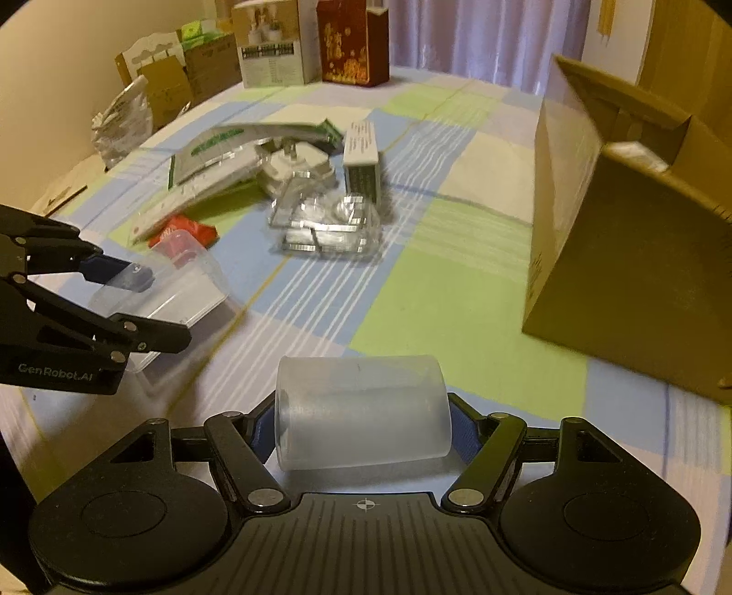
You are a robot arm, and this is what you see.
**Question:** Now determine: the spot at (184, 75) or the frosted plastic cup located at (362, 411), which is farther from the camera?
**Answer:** the spot at (184, 75)

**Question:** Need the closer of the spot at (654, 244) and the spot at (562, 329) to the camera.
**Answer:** the spot at (654, 244)

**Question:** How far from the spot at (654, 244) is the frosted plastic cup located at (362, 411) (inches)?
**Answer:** 6.0 inches

